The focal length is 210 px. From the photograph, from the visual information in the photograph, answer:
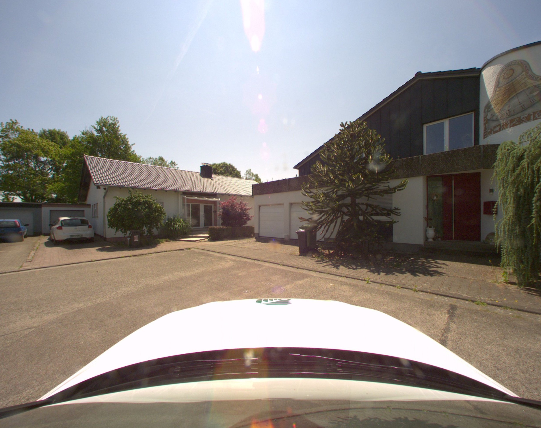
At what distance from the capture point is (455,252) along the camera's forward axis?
7.16 meters

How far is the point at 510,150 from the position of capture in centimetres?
453

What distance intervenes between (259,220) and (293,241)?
3.57 meters

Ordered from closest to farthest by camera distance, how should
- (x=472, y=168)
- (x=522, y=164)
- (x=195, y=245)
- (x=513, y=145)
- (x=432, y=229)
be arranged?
(x=522, y=164)
(x=513, y=145)
(x=472, y=168)
(x=432, y=229)
(x=195, y=245)

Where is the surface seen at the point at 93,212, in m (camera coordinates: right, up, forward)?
(-15.84, 0.12, 19.04)

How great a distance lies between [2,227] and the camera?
13235 millimetres

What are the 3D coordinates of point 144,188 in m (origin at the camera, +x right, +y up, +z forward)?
(-8.55, 1.71, 14.47)

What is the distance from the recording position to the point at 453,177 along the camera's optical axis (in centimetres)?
814

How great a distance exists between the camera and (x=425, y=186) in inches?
329

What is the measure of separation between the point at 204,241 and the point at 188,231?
7.00 feet

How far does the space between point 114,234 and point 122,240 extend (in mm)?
601

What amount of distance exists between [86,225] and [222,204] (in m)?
8.35

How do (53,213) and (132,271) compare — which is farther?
(53,213)

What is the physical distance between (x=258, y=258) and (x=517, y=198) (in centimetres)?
666

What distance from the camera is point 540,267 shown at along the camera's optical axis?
428cm

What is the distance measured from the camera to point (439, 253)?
24.1 feet

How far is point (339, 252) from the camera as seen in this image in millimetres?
8066

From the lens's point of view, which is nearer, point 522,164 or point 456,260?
point 522,164

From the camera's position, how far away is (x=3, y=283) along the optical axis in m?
5.20

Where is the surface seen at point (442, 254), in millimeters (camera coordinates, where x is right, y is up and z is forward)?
(5768, -1360, 7199)

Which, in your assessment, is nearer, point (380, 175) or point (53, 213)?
point (380, 175)

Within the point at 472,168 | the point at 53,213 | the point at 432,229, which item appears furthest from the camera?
the point at 53,213

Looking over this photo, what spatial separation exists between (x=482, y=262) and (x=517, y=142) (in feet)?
11.5
